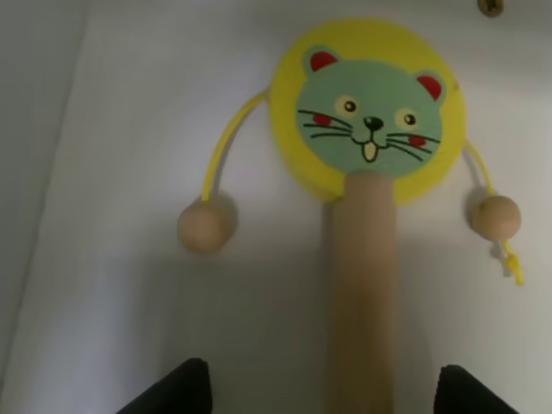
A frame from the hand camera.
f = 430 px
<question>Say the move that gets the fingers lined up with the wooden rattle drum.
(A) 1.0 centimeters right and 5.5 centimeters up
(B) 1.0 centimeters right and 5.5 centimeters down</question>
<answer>A</answer>
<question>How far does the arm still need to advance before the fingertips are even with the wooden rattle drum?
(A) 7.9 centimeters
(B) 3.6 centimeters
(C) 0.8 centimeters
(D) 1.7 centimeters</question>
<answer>B</answer>
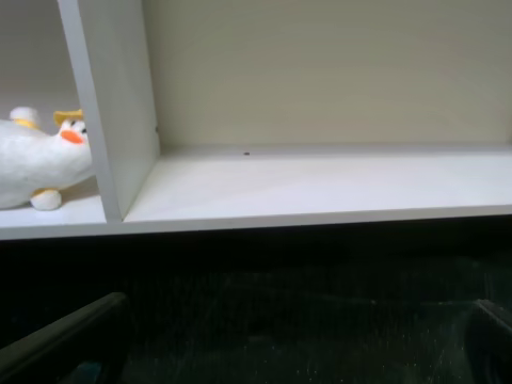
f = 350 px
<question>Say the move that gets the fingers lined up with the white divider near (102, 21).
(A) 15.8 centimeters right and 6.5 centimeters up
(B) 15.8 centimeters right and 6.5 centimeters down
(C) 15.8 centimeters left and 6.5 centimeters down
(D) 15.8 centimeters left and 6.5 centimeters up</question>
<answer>D</answer>
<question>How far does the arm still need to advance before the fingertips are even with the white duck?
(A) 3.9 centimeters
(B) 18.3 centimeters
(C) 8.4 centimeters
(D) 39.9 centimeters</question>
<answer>B</answer>
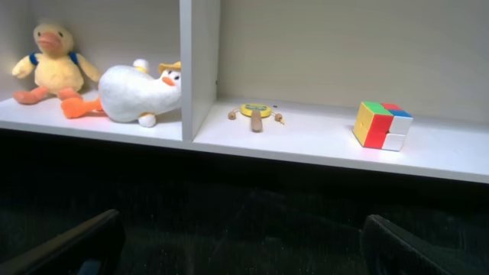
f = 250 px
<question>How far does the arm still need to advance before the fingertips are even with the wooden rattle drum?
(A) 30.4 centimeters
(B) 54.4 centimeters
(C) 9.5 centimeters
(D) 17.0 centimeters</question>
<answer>A</answer>
